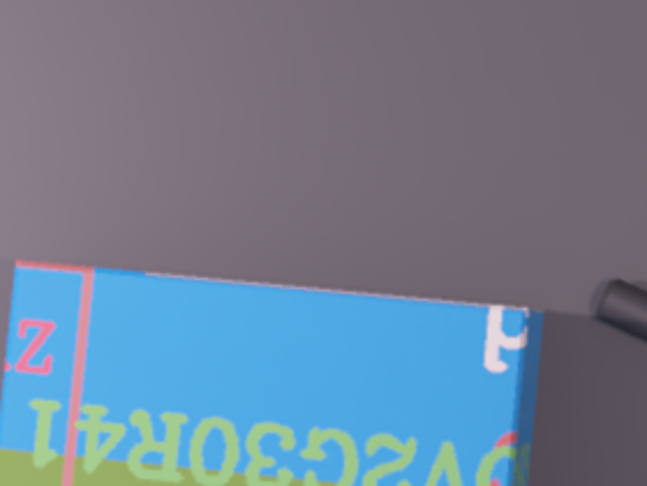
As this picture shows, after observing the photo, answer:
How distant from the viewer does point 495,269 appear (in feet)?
1.590

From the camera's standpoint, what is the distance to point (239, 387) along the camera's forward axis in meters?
0.463

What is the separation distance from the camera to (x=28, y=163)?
49.9cm

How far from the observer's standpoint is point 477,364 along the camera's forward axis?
0.456 metres

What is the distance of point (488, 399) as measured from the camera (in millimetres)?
456
